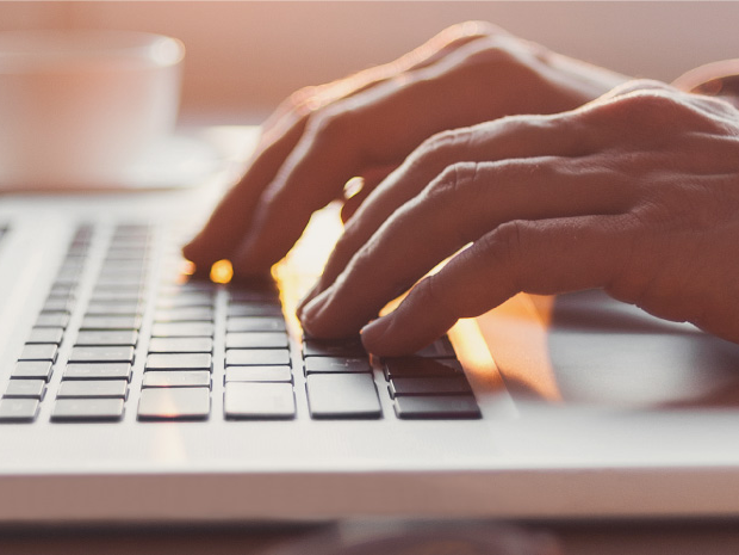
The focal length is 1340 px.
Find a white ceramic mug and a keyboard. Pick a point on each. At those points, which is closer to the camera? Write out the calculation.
White ceramic mug: pixel (56, 104), depth ≈ 48.4 cm
Keyboard: pixel (200, 353), depth ≈ 28.3 cm
Compare the depths: 28.3 < 48.4
Answer: keyboard
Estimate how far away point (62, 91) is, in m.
0.481
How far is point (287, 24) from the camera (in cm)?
69.4
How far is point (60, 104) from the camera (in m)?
0.485
